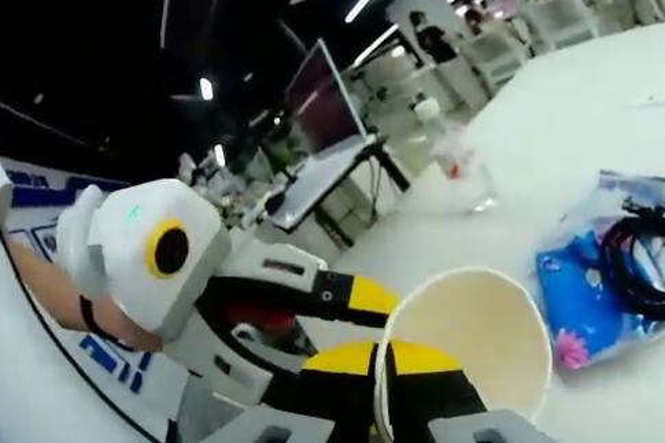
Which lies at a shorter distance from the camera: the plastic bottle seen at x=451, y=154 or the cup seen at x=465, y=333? I'd say the cup.
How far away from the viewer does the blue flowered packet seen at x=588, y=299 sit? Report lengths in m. 0.178 m or so.
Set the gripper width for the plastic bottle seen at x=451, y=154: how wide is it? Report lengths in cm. Maybe 4.8 cm.
